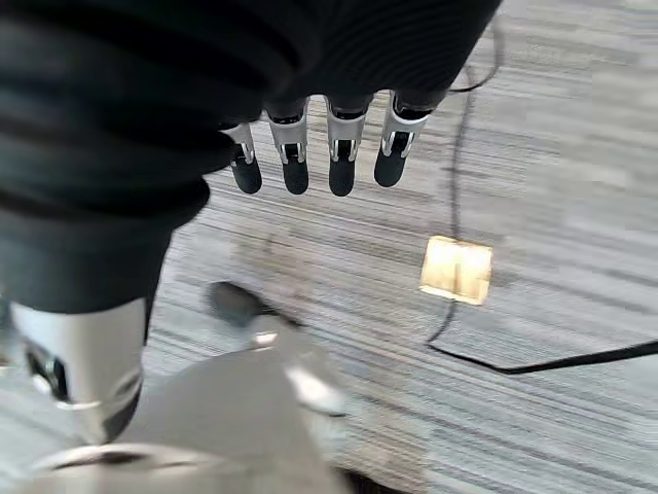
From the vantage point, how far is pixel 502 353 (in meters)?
0.496

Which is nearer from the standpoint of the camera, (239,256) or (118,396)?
(118,396)

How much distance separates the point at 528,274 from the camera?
1.668ft

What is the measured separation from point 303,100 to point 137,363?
0.107 m

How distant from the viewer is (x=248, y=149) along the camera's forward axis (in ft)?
0.555

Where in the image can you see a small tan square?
[457,271]

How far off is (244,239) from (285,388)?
40.0 cm

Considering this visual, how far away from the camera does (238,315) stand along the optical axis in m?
0.528

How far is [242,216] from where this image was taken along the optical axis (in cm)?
56.9

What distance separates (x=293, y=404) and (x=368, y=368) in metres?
0.345

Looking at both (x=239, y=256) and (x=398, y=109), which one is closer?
(x=398, y=109)

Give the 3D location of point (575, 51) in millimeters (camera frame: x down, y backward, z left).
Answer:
(-361, -550, -447)

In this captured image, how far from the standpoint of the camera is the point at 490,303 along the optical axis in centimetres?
50.8

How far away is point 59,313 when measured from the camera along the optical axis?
4.9cm

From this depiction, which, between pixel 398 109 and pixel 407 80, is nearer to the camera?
pixel 407 80

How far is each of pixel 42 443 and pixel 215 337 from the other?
13.27 inches

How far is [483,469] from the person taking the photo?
1.562 feet

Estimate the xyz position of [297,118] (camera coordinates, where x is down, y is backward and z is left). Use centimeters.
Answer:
(-6.2, -14.1, 0.7)
